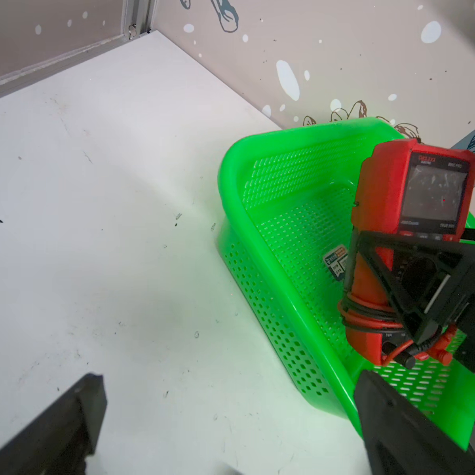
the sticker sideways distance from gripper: 0.136 meters right
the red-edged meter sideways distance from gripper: 0.141 meters right
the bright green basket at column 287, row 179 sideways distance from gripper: 0.068 meters right
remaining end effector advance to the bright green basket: 0.249 meters
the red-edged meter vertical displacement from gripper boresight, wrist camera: 0.030 meters up
